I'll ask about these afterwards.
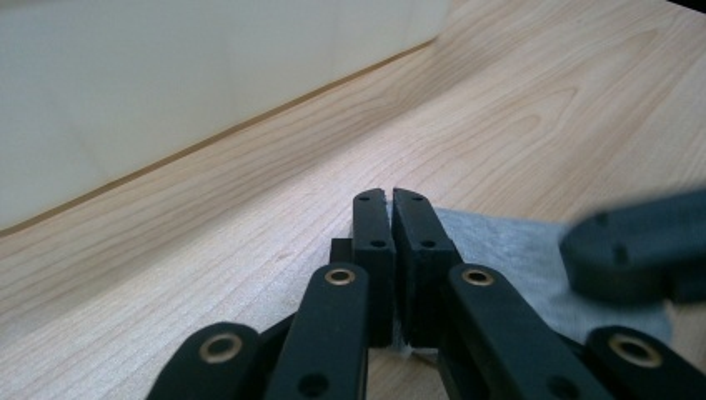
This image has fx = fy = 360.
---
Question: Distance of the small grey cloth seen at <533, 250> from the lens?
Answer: In camera coordinates, the small grey cloth seen at <533, 250> has a depth of 13.2 centimetres.

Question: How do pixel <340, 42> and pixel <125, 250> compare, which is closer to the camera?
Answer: In this photo, of pixel <340, 42> and pixel <125, 250>, the one closer to the camera is pixel <125, 250>.

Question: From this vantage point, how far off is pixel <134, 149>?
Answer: Pixel <134, 149> has a depth from the camera of 13.6 centimetres.

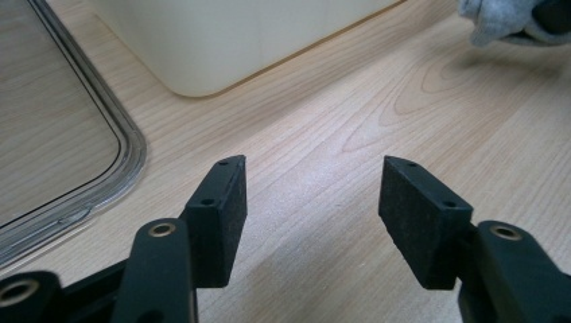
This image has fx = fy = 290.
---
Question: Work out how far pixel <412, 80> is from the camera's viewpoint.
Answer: Relative to the camera, pixel <412, 80> sits at a depth of 19.3 centimetres.

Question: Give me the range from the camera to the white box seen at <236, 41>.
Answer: The z-distance from the camera to the white box seen at <236, 41> is 16.4 centimetres.

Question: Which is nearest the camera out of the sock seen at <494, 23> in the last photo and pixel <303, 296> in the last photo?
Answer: Of the sock seen at <494, 23> in the last photo and pixel <303, 296> in the last photo, nearest the camera position is pixel <303, 296> in the last photo.

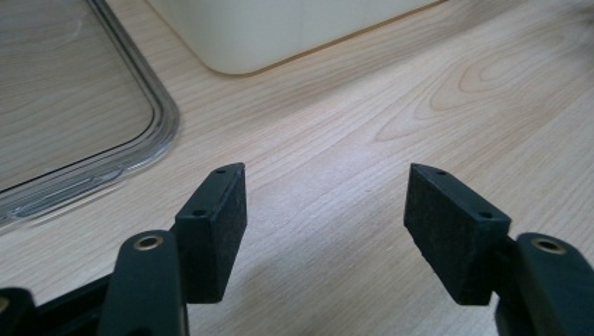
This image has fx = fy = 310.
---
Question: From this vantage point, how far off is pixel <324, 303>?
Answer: From the lens, pixel <324, 303> is about 11.1 centimetres away.

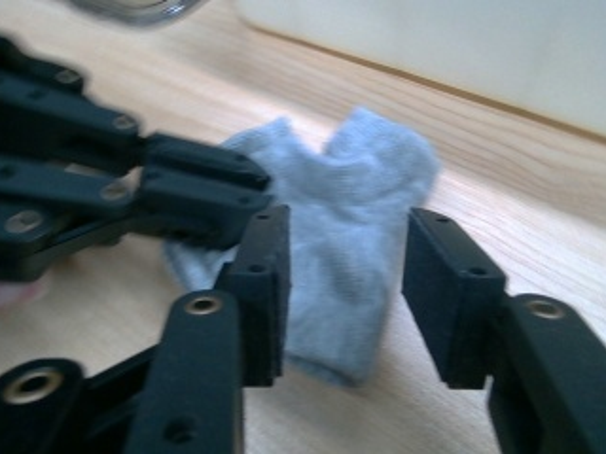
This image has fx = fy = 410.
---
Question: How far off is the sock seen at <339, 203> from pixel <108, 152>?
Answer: The estimated distance from the sock seen at <339, 203> to pixel <108, 152> is 7.3 centimetres.

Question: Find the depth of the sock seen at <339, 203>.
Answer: Seen from the camera, the sock seen at <339, 203> lies at a depth of 12.0 centimetres.

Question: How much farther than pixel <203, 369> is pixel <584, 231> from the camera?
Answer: The additional distance from the camera to pixel <584, 231>, beyond pixel <203, 369>, is 8.6 centimetres.

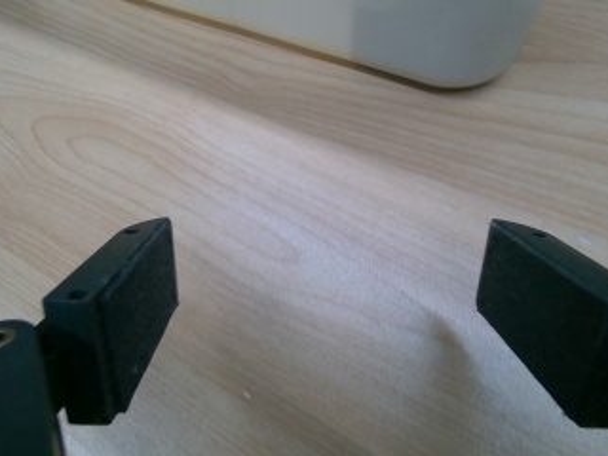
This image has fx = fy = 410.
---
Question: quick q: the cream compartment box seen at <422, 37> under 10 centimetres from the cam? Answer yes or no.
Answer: no

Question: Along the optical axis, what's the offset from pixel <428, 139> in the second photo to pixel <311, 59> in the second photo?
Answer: From the viewpoint, pixel <311, 59> in the second photo is farther than pixel <428, 139> in the second photo by approximately 4.7 centimetres.

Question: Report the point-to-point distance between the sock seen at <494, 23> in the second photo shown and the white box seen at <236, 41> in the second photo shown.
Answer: The white box seen at <236, 41> in the second photo shown lies at a distance from the sock seen at <494, 23> in the second photo shown of about 15.1 centimetres.

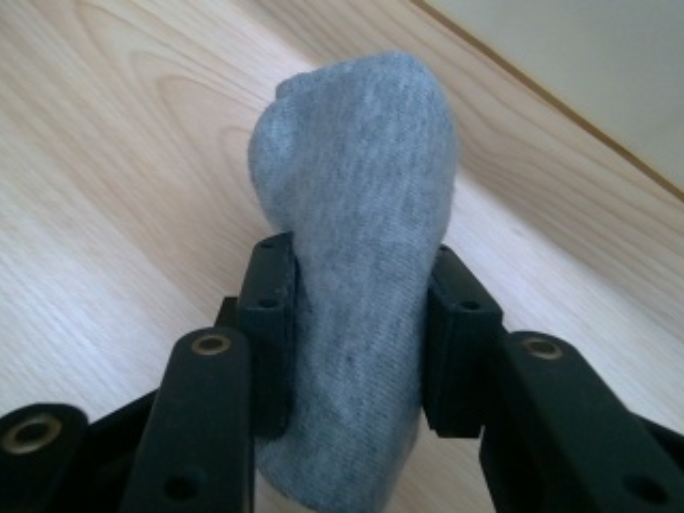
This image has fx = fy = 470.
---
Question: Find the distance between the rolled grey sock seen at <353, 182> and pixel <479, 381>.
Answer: Pixel <479, 381> lies at a distance from the rolled grey sock seen at <353, 182> of about 4.0 centimetres.

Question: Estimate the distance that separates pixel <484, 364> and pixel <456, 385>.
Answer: Measured point to point, pixel <484, 364> and pixel <456, 385> are 0.6 centimetres apart.

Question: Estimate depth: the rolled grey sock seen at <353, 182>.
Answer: The z-distance from the camera to the rolled grey sock seen at <353, 182> is 8.3 centimetres.

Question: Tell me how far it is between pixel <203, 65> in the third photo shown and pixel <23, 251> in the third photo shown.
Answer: Going straight from pixel <203, 65> in the third photo shown to pixel <23, 251> in the third photo shown covers 13.3 centimetres.

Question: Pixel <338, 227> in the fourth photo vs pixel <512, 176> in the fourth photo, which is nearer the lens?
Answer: Checking pixel <338, 227> in the fourth photo against pixel <512, 176> in the fourth photo, the one with less depth is pixel <338, 227> in the fourth photo.

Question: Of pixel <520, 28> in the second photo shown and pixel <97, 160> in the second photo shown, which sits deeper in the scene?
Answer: Given pixel <520, 28> in the second photo shown and pixel <97, 160> in the second photo shown, the farther one from the lens is pixel <520, 28> in the second photo shown.

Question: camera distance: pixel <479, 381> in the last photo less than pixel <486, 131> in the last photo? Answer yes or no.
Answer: yes

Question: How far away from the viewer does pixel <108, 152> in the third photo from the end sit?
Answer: The range from the camera to pixel <108, 152> in the third photo from the end is 12.9 centimetres.

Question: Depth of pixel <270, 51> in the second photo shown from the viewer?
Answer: The distance between the camera and pixel <270, 51> in the second photo shown comes out to 18.7 centimetres.

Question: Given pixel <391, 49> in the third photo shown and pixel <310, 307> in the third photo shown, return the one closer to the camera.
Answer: Between pixel <391, 49> in the third photo shown and pixel <310, 307> in the third photo shown, the one that comes first in depth is pixel <310, 307> in the third photo shown.

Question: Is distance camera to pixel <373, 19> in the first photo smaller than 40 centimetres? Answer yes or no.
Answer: yes

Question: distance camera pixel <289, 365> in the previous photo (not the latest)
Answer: Pixel <289, 365> in the previous photo (not the latest) sits 11.0 centimetres from the camera.

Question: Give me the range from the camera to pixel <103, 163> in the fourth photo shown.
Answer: Measured from the camera, pixel <103, 163> in the fourth photo shown is 12.9 centimetres away.

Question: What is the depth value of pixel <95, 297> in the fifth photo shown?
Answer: Pixel <95, 297> in the fifth photo shown appears at a camera distance of 6.3 centimetres.

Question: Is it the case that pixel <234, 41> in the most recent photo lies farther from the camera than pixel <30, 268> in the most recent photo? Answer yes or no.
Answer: yes

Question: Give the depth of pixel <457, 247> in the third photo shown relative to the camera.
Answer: The camera depth at pixel <457, 247> in the third photo shown is 7.4 centimetres.

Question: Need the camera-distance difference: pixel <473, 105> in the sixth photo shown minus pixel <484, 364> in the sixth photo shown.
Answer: The depth gap between pixel <484, 364> in the sixth photo shown and the farther pixel <473, 105> in the sixth photo shown is 8.4 centimetres.

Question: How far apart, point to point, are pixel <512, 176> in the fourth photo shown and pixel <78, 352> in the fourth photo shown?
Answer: In the real scene, pixel <512, 176> in the fourth photo shown and pixel <78, 352> in the fourth photo shown are separated by 17.0 centimetres, point to point.

